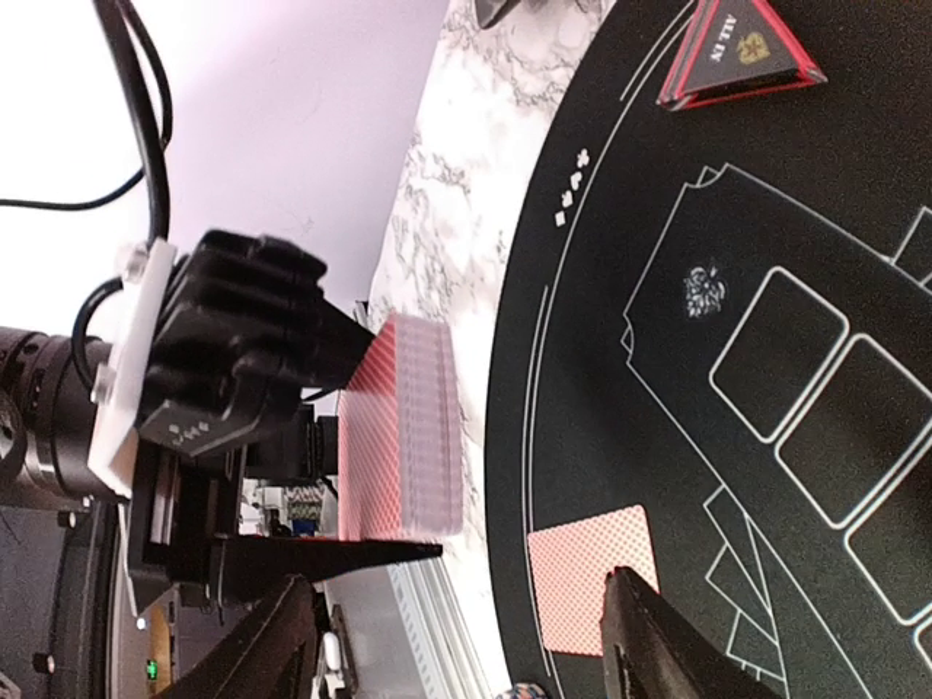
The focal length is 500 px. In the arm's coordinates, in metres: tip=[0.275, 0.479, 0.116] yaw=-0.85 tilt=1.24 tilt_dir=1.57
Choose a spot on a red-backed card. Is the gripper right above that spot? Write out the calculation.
Red-backed card: pixel (574, 554)
Where the gripper would land: (742, 533)
Gap right in the image ≈ -0.092 m
Gap up in the image ≈ -0.017 m
Image right, in the arm's axes = (cos(yaw), sin(yaw)) = (cos(-0.85), sin(-0.85)) = (0.660, -0.751)
Image up, in the arm's axes = (-sin(yaw), cos(yaw)) = (0.751, 0.660)
Move = gap right * image right + gap up * image up = -0.092 * (0.660, -0.751) + (-0.017) * (0.751, 0.660) = (-0.073, 0.058) m
Target = tip + move = (0.275, 0.479) + (-0.073, 0.058) = (0.202, 0.537) m
Distance to move = sqrt((-0.073)^2 + 0.058^2) = 0.093 m
Lined up (within 0.02 m)? 0.093 >= 0.02, so no
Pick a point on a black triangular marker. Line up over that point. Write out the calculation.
Black triangular marker: pixel (739, 51)
Where the gripper would land: (742, 533)
Gap right in the image ≈ 0.037 m
Gap up in the image ≈ 0.156 m
Image right, in the arm's axes = (cos(yaw), sin(yaw)) = (cos(-0.85), sin(-0.85)) = (0.660, -0.751)
Image up, in the arm's axes = (-sin(yaw), cos(yaw)) = (0.751, 0.660)
Move = gap right * image right + gap up * image up = 0.037 * (0.660, -0.751) + 0.156 * (0.751, 0.660) = (0.142, 0.075) m
Target = tip + move = (0.275, 0.479) + (0.142, 0.075) = (0.417, 0.554) m
Distance to move = sqrt(0.142^2 + 0.075^2) = 0.161 m
Lined up already (within 0.02 m)? 0.161 >= 0.02, so no
